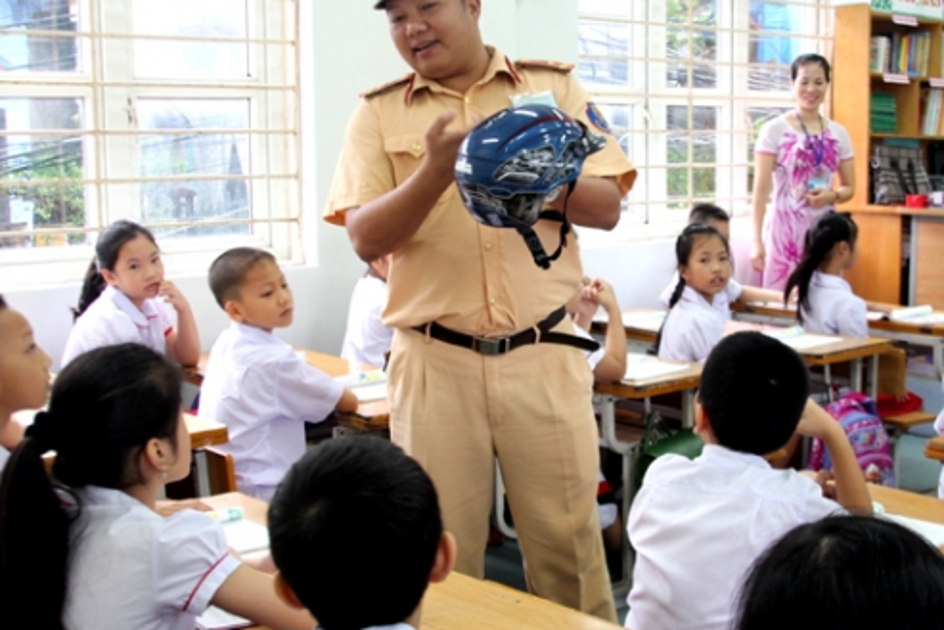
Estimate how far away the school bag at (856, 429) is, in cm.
391.4
